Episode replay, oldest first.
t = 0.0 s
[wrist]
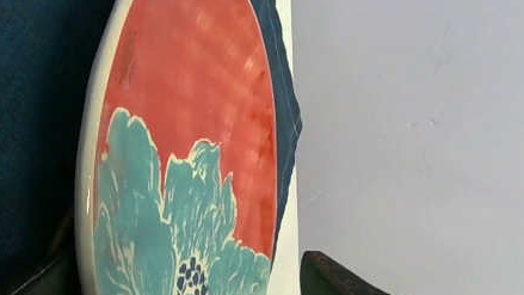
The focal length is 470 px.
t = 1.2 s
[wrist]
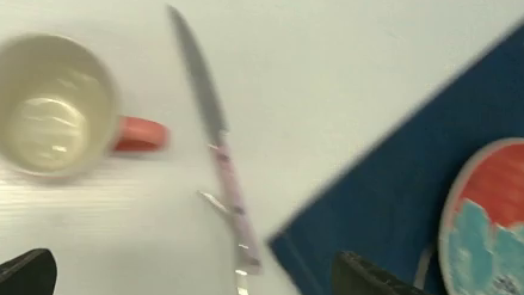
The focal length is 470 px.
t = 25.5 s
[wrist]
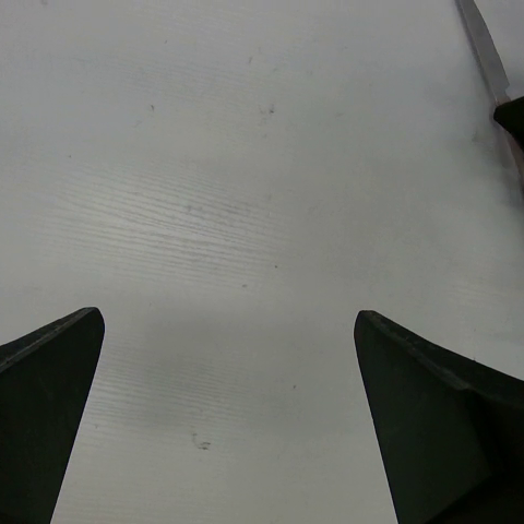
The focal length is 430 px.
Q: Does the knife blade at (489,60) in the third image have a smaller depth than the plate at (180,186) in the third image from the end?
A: No.
